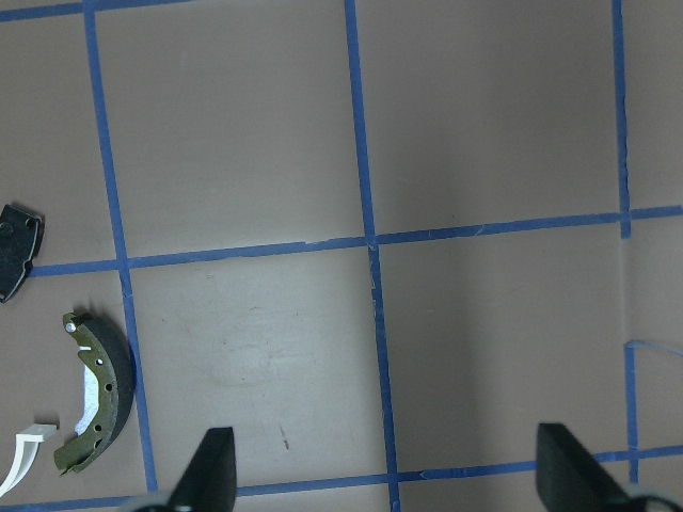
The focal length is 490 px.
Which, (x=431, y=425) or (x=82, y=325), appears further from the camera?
(x=431, y=425)

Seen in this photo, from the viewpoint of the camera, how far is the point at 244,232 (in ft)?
1.544

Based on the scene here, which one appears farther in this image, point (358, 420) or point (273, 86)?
point (358, 420)

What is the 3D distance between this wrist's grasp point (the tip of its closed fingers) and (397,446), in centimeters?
35.6

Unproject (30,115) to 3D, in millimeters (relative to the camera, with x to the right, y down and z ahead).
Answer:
(-293, -133, 460)

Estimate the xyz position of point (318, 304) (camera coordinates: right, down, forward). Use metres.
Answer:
(-0.025, 0.045, 0.477)

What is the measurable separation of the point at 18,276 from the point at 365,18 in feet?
1.321

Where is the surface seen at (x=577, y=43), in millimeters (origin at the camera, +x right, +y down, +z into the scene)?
(214, -197, 453)

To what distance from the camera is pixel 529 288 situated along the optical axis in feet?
1.556

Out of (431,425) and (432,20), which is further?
(431,425)

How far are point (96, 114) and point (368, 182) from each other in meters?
0.261

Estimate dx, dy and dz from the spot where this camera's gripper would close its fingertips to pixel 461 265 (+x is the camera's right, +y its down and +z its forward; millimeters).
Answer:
(99, -51, 312)

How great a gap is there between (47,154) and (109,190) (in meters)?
0.066

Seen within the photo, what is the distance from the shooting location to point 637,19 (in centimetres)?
45.1

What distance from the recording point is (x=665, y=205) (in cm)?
46.7

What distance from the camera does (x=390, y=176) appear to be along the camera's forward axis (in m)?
0.465

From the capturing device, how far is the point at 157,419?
0.488m

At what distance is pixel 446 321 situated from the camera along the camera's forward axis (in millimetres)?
478

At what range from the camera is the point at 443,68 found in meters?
0.456

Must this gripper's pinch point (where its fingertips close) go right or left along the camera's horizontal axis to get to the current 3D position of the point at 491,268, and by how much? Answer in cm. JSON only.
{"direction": "right", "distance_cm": 12.8}

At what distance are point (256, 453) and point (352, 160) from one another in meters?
0.303

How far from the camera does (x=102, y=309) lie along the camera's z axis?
0.478 meters

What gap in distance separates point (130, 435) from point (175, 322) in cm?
12.4

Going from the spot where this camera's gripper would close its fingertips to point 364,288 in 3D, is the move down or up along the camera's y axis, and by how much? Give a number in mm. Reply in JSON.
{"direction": "up", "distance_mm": 28}

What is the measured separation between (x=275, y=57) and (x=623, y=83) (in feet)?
1.057
